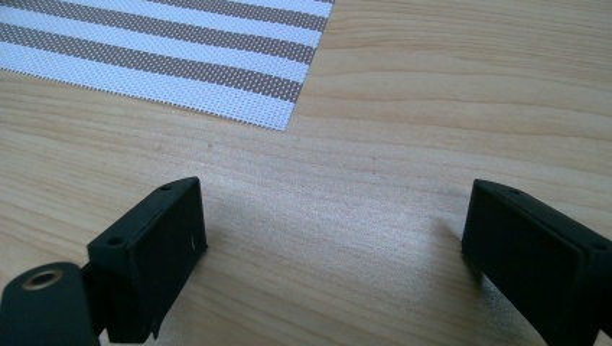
So how far away from us is the spot at (95, 149) in this picture? Roughly is fine. Don't use digits.
twelve centimetres
Depth reading at the spot at (199, 299)? Roughly is fine. Don't use digits.
nine centimetres
What distance separates the spot at (228, 62) from the camera? Roughly is fine. Don't use digits.
fourteen centimetres
